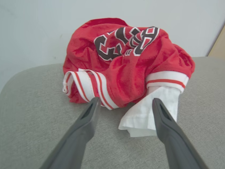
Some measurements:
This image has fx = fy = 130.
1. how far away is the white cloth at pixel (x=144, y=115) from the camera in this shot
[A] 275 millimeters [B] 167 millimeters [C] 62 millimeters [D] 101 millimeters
B
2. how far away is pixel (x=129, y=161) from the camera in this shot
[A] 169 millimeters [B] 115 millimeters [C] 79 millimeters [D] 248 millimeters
A
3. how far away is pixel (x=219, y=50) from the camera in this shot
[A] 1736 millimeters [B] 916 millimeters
B
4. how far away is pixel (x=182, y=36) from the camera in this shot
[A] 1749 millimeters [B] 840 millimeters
B
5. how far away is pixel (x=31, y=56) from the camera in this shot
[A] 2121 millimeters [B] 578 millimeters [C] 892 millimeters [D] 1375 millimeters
B
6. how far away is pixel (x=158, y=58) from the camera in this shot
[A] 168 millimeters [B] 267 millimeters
A
